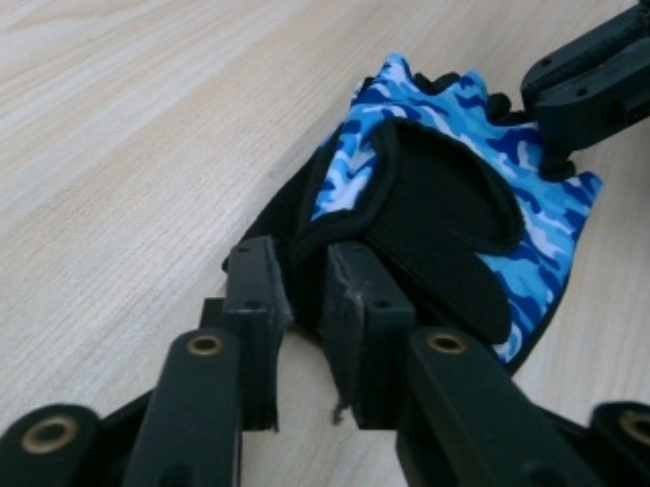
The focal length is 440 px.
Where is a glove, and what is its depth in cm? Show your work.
Location: (420, 184)
Edges: (322, 147), (548, 321)
Apparent size = √((548 - 322)² + (321 - 147)²) = 285 px
Physical size ≈ 7.9 cm
Depth = focal length · physical size / apparent size = 440 · 7.9 / 285 = 12.2 cm
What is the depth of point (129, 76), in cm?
16.7
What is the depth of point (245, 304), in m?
0.08
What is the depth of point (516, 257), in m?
0.13
